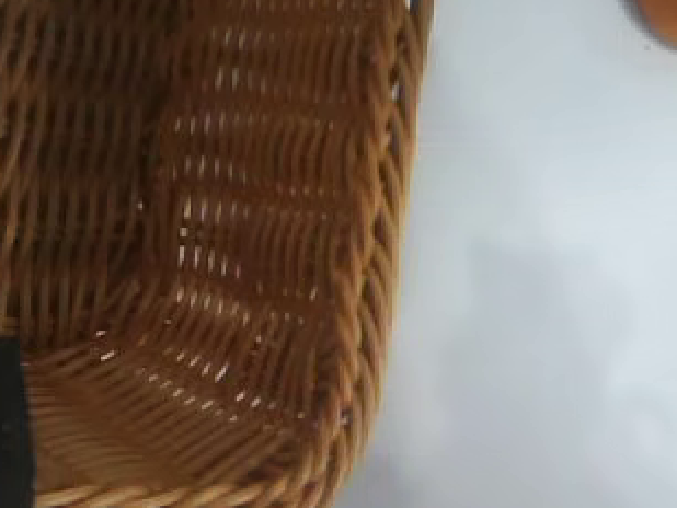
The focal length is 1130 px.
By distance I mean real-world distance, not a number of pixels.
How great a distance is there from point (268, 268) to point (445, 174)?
13.1 centimetres

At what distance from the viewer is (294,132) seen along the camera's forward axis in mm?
287

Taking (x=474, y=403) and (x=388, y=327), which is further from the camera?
(x=474, y=403)

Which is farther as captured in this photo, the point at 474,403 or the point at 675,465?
the point at 675,465

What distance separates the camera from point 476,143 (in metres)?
0.411

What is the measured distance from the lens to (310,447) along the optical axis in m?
0.257

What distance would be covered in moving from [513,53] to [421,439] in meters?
0.146

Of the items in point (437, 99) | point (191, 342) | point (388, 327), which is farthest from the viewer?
point (437, 99)

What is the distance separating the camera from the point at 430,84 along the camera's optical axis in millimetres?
397

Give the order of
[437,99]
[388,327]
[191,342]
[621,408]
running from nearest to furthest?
1. [388,327]
2. [191,342]
3. [437,99]
4. [621,408]

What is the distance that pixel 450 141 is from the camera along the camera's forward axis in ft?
1.325

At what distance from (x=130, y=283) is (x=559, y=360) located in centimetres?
19.4

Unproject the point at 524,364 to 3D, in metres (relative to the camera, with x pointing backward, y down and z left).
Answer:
(-0.431, 0.042, -0.071)

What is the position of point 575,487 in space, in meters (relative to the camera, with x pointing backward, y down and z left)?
(-0.450, 0.092, -0.094)

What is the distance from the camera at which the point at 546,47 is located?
16.93 inches

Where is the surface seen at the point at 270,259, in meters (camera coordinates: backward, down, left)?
(-0.289, 0.001, 0.017)

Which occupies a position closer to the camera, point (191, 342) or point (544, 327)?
point (191, 342)

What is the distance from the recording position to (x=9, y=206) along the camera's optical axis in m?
0.294

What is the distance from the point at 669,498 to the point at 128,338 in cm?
27.7

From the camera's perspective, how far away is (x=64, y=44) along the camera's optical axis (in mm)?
301

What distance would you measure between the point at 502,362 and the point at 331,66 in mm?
178

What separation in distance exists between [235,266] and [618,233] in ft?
0.706

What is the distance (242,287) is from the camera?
0.296 metres
